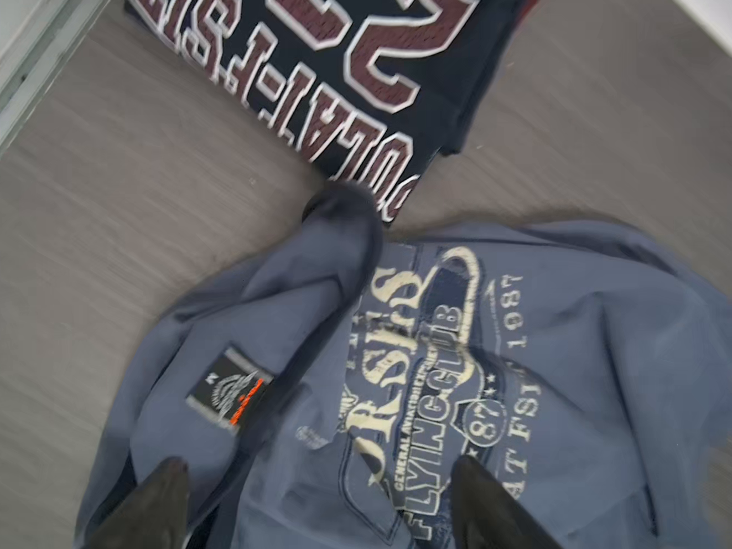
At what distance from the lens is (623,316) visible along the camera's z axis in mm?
347

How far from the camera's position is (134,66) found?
9.37 inches

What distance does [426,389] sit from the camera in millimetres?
302

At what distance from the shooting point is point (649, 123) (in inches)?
15.10

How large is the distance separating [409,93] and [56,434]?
0.32 m

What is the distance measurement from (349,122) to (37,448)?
0.29 m

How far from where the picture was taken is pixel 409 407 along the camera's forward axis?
11.83 inches

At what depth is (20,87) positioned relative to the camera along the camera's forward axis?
252 mm

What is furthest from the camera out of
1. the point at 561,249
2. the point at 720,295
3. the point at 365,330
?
the point at 720,295

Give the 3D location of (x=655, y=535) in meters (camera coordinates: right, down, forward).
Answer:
(0.249, 0.214, 0.368)

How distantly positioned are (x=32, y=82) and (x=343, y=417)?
343 millimetres

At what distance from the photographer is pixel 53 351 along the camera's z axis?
220 millimetres

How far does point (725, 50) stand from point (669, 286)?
24.9 centimetres

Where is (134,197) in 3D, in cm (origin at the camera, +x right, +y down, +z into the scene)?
(-16.2, -5.0, 23.7)

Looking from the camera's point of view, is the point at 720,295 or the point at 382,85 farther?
the point at 720,295

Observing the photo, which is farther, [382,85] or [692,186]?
[692,186]

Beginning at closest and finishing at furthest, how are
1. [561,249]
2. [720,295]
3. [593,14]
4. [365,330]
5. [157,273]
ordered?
1. [157,273]
2. [365,330]
3. [561,249]
4. [593,14]
5. [720,295]

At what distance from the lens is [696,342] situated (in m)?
0.37

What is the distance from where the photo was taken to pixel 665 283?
346 mm

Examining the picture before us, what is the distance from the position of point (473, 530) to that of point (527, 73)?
1.152 feet

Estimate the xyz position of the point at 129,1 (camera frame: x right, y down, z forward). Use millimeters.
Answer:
(-151, -162, 214)

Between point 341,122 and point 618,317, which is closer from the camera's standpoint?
point 341,122
